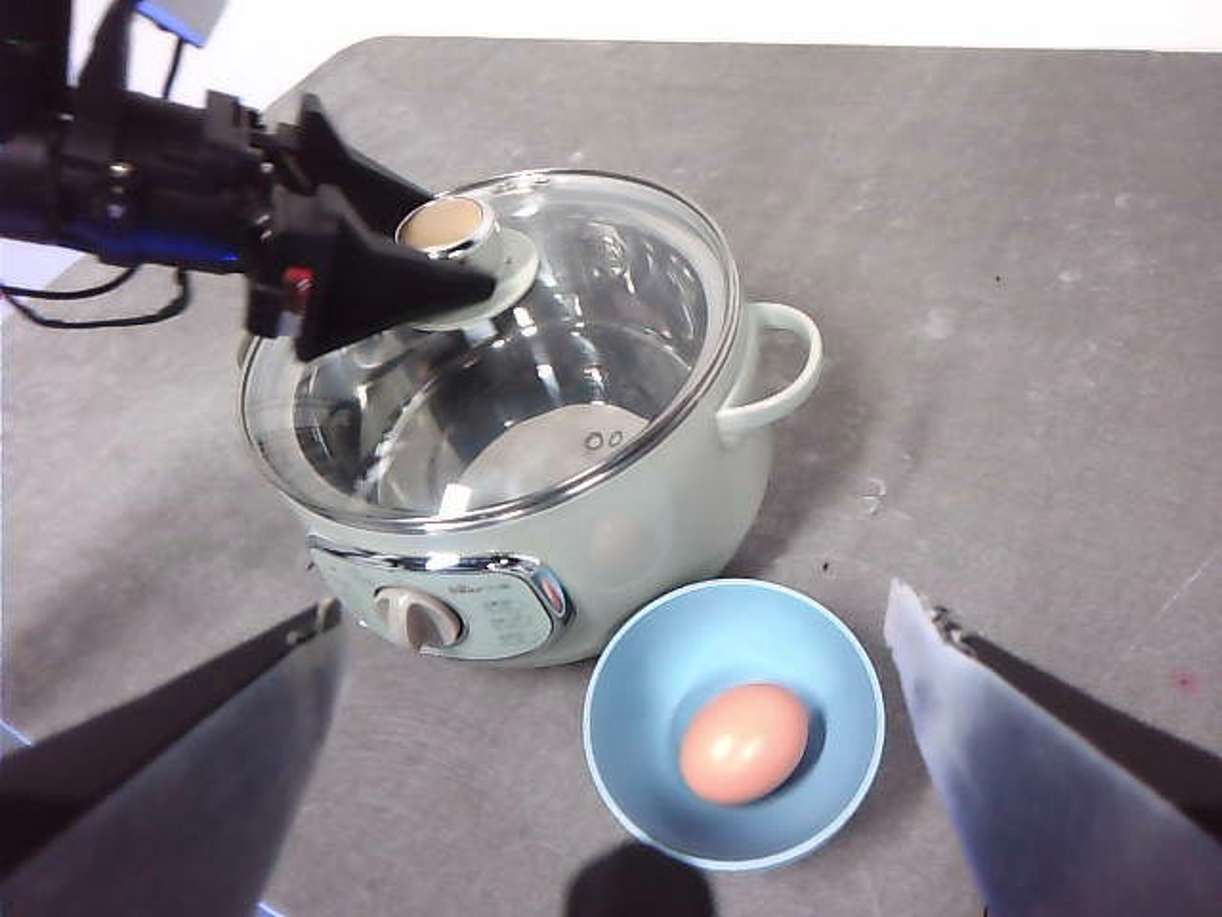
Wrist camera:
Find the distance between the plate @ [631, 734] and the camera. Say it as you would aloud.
thirty-eight centimetres
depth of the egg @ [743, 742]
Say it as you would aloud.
thirty-five centimetres
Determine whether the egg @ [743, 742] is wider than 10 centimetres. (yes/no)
no
